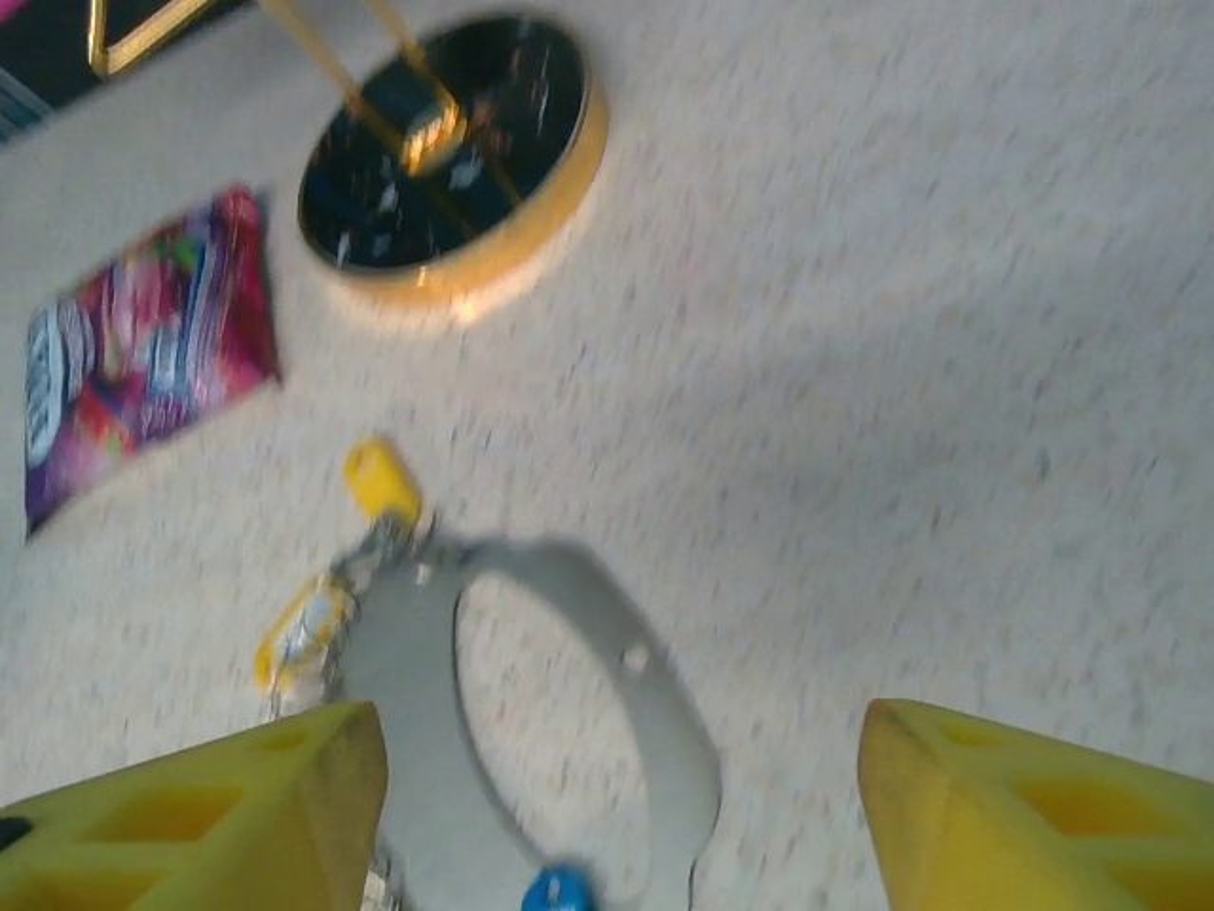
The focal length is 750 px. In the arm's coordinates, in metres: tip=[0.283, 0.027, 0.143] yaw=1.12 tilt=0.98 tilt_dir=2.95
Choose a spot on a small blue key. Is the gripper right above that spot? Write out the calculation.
Small blue key: at (562, 883)
Spot straight below the gripper: (791, 792)
Error right in the image ≈ -0.066 m
Error up in the image ≈ -0.023 m
Image right, in the arm's axes = (cos(yaw), sin(yaw)) = (cos(1.12), sin(1.12)) = (0.436, 0.900)
Image up, in the arm's axes = (-sin(yaw), cos(yaw)) = (-0.900, 0.436)
Move = error right * image right + error up * image up = -0.066 * (0.436, 0.900) + (-0.023) * (-0.900, 0.436) = (-0.008, -0.069) m
Target = tip + move = (0.283, 0.027) + (-0.008, -0.069) = (0.275, -0.042) m
Length of the move = sqrt((-0.008)^2 + (-0.069)^2) = 0.069 m
Lined up (within 0.02 m)? 0.069 >= 0.02, so no
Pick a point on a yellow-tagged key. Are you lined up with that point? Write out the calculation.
Yellow-tagged key: at (382, 484)
Spot straight below the gripper: (791, 792)
Error right in the image ≈ -0.146 m
Error up in the image ≈ 0.115 m
Image right, in the arm's axes = (cos(yaw), sin(yaw)) = (cos(1.12), sin(1.12)) = (0.436, 0.900)
Image up, in the arm's axes = (-sin(yaw), cos(yaw)) = (-0.900, 0.436)
Move = error right * image right + error up * image up = -0.146 * (0.436, 0.900) + 0.115 * (-0.900, 0.436) = (-0.167, -0.081) m
Target = tip + move = (0.283, 0.027) + (-0.167, -0.081) = (0.116, -0.054) m
Length of the move = sqrt((-0.167)^2 + (-0.081)^2) = 0.186 m
Lined up (within 0.02 m)? 0.186 >= 0.02, so no
